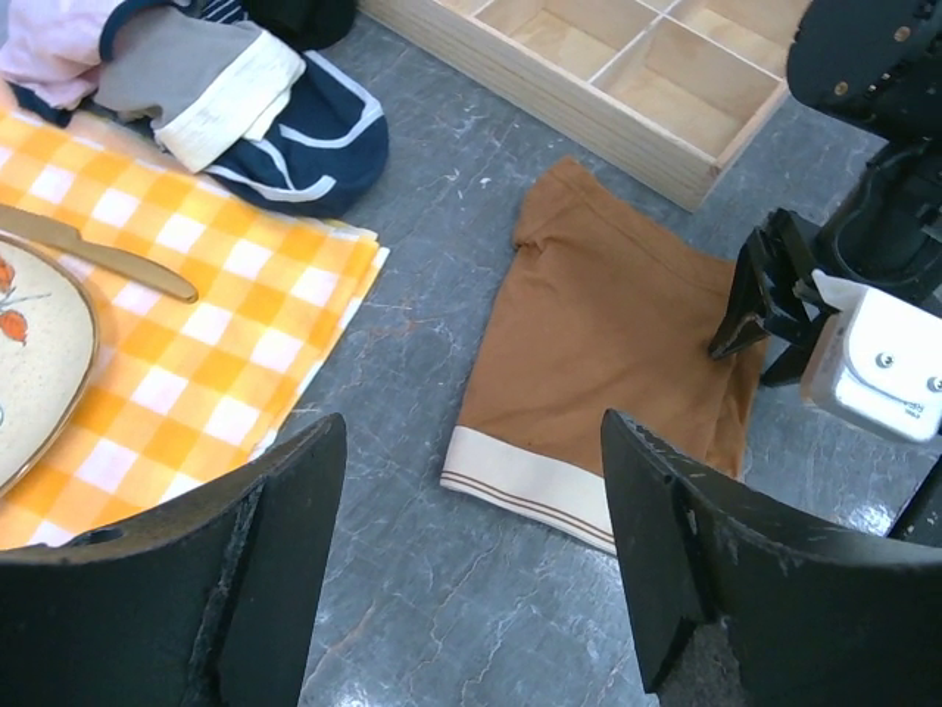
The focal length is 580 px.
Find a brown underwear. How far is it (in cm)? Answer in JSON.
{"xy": [610, 308], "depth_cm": 37.8}
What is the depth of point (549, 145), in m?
0.45
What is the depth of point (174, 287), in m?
0.37
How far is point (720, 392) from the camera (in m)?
0.36
